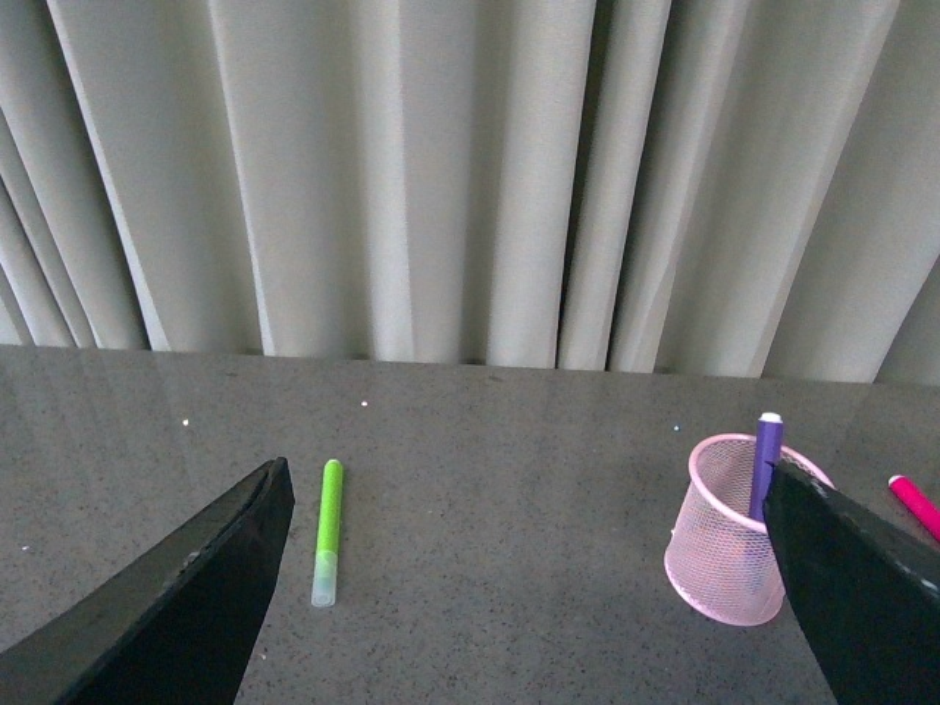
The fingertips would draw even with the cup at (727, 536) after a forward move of 18 centimetres.
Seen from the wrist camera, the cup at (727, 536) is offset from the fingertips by 15 centimetres right.
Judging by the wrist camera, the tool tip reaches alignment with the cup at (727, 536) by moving down.
